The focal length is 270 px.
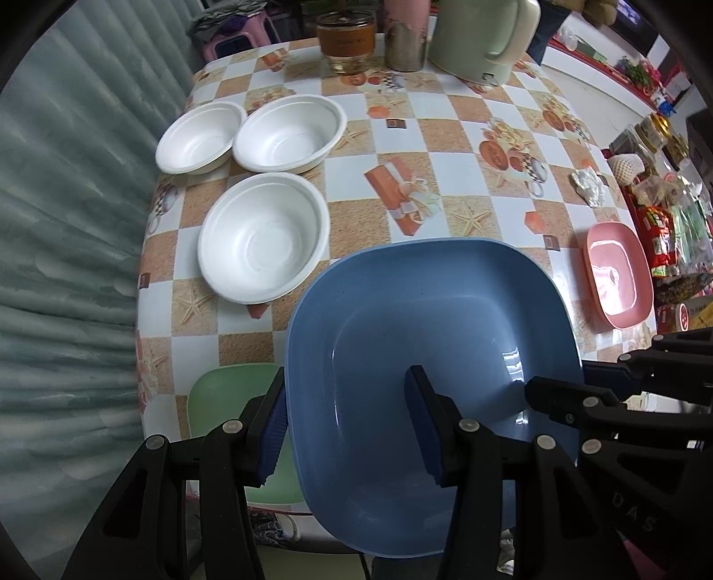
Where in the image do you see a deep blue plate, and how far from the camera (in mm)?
(427, 338), 137 mm

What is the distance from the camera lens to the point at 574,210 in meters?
0.258

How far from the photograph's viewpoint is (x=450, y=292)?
0.457 feet

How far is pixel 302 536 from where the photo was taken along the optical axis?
0.638 meters

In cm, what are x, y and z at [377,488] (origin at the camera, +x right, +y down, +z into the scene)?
(1.5, 9.7, 12.2)

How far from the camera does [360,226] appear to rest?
0.877 ft

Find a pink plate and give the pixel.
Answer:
(616,277)

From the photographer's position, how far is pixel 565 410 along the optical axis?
99 millimetres

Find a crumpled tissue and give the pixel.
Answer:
[588, 188]

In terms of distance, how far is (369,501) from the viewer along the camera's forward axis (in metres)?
0.117

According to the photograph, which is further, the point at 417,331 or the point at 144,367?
the point at 144,367

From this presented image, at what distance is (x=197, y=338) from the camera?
257 millimetres

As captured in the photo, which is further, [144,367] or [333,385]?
[144,367]

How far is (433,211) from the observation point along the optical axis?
0.266 m

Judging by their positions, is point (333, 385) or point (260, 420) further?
point (333, 385)

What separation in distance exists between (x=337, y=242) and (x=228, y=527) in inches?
9.89

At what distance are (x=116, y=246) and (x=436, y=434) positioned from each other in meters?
0.812

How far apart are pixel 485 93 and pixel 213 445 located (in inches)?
19.92

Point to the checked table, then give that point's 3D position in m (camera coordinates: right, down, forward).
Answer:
(445, 133), at (0.121, -0.216, 0.284)

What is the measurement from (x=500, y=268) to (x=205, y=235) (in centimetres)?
24.5

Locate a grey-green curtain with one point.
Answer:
[67,222]

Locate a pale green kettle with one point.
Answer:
(485, 40)

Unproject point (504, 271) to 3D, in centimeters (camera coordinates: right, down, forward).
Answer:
(8.2, -1.8, 13.0)
